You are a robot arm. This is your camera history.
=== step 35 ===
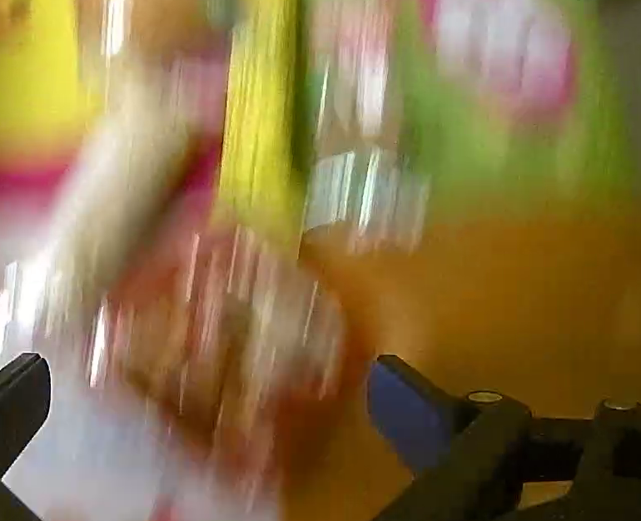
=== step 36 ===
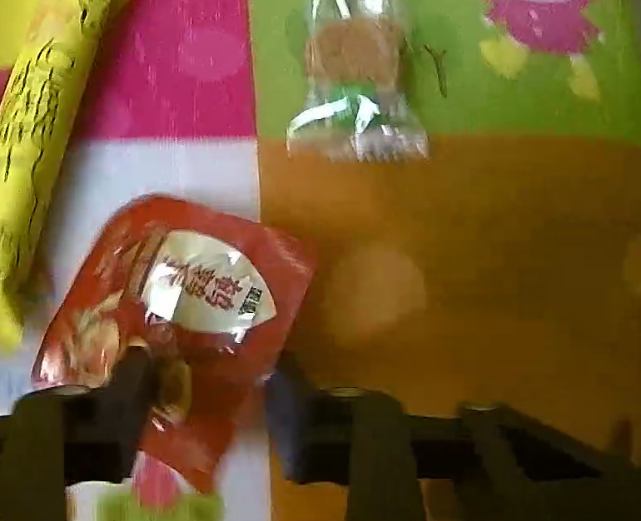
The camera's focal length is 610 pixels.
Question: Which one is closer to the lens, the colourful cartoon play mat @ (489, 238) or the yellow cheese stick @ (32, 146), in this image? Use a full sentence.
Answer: Of the colourful cartoon play mat @ (489, 238) and the yellow cheese stick @ (32, 146), the one in front from the camera's view is the yellow cheese stick.

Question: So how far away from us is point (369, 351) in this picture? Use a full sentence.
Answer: The camera is separated from point (369, 351) by 19.1 cm.

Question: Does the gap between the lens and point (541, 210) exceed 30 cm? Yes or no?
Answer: No

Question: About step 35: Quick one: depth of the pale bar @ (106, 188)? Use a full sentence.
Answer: The pale bar @ (106, 188) is at a depth of 19.0 cm.

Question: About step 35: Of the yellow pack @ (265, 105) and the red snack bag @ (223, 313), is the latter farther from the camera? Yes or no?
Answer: No

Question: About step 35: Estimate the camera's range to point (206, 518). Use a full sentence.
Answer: The z-distance from the camera to point (206, 518) is 18.6 cm.

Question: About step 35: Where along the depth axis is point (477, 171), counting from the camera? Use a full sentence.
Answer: The camera is separated from point (477, 171) by 22.7 cm.

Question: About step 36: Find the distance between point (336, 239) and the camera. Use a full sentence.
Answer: The distance between the lens and point (336, 239) is 19.5 cm.

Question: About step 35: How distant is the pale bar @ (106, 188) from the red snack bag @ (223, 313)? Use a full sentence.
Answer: As the crow flies, the red snack bag @ (223, 313) to the pale bar @ (106, 188) is 5.7 cm.

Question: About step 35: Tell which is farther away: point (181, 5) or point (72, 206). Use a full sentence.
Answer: Measured from the camera, the farther of point (181, 5) and point (72, 206) is point (181, 5).

